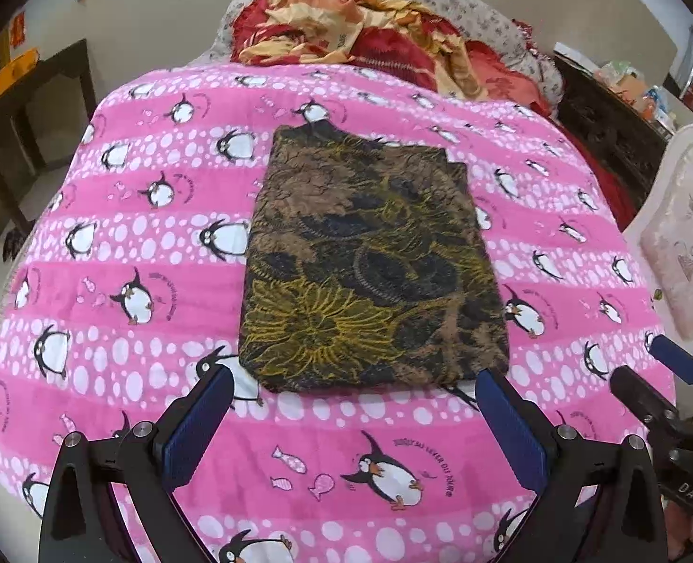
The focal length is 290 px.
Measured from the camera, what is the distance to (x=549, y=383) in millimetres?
217

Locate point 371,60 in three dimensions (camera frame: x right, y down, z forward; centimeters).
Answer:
(6.4, -61.4, 63.6)

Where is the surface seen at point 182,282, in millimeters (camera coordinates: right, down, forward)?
(-147, 0, 232)

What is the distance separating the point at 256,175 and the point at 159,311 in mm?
189

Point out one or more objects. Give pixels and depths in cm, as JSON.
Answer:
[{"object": "folded garment", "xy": [368, 280], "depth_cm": 22.8}, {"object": "bed", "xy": [122, 275], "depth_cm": 22.2}]

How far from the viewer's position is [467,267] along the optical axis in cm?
23.0

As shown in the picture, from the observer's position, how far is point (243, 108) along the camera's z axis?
32.0 cm

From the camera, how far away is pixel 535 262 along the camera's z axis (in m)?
0.304

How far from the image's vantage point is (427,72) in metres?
0.657

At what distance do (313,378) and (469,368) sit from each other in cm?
11.7

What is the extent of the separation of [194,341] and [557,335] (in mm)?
347

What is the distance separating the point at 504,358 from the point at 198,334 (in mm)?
253

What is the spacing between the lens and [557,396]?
209 millimetres

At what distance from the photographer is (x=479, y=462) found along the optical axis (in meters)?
0.169

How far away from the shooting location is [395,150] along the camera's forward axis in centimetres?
31.8

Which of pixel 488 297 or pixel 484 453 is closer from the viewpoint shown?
pixel 484 453

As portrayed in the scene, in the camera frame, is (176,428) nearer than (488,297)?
Yes

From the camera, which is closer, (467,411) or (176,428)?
(176,428)
